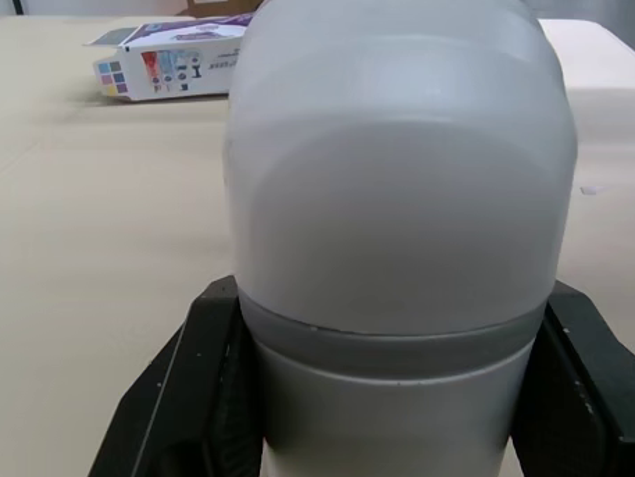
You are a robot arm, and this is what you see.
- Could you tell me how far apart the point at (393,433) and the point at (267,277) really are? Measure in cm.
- 2.6 cm.
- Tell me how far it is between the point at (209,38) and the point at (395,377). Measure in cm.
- 32.6 cm.
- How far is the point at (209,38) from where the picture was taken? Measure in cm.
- 34.7 cm.
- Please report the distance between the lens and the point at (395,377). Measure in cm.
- 6.4 cm.
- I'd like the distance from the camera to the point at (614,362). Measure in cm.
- 6.4 cm.
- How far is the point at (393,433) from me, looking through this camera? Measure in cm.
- 6.8 cm.
